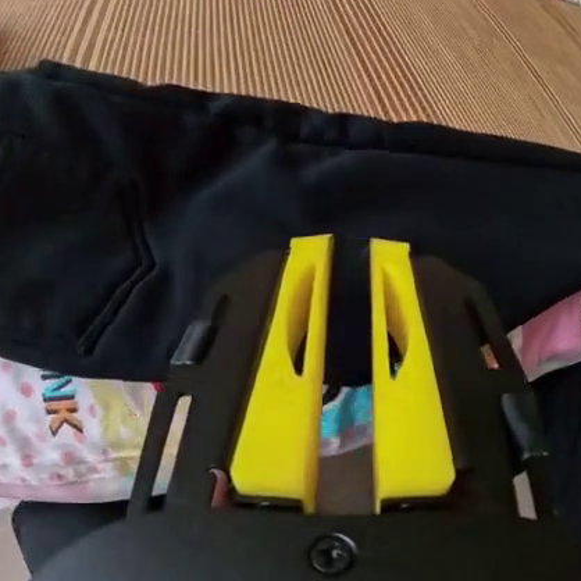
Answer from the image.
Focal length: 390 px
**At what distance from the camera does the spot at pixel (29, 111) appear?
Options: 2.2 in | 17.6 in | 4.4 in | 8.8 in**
8.8 in

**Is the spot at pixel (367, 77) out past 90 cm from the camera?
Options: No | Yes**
No

